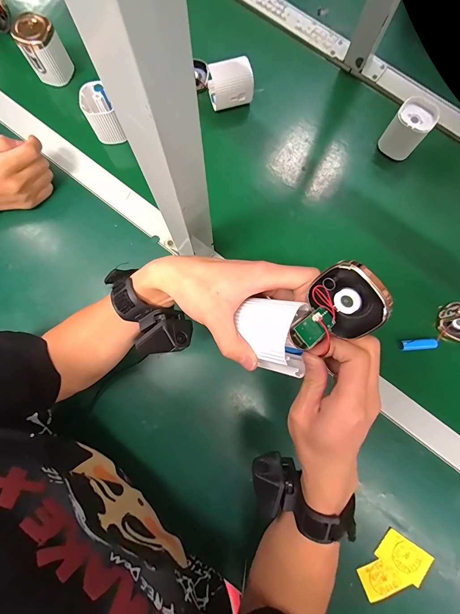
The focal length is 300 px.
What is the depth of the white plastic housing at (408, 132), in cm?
46.3
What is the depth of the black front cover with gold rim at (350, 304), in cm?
21.6
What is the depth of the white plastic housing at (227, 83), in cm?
48.0
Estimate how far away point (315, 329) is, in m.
0.217
